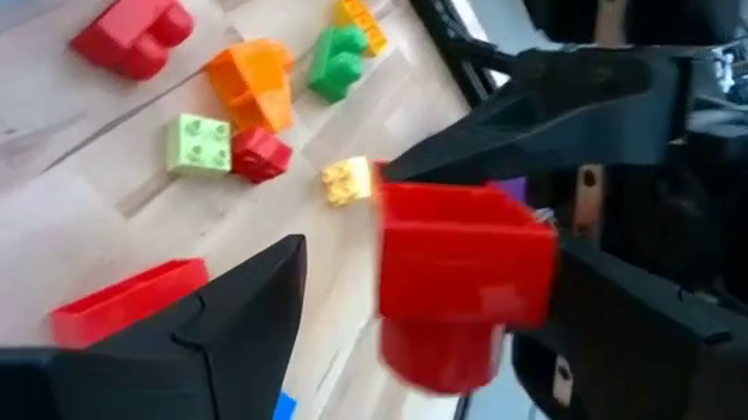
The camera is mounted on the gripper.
Scanning the photo from the right edge inward, does the pale teal four-stud block at pixel (199, 153) show up earlier than the yellow block at pixel (352, 11)? Return JSON. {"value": "no"}
To centre the red block at pixel (146, 21) in the next shot, should the wrist yaw right or left? Return JSON. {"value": "left"}
Suppose the pale teal four-stud block at pixel (199, 153) and the yellow block at pixel (352, 11) were shifted, keeping their distances from the camera, so it looked straight through both. Which would be in front, the yellow block at pixel (352, 11) or the pale teal four-stud block at pixel (199, 153)? Return JSON. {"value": "the pale teal four-stud block"}
When the yellow block at pixel (352, 11) and the red block at pixel (146, 21) are slid together sideways, which edge of the yellow block at pixel (352, 11) makes contact, left or right? Return JSON. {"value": "left"}
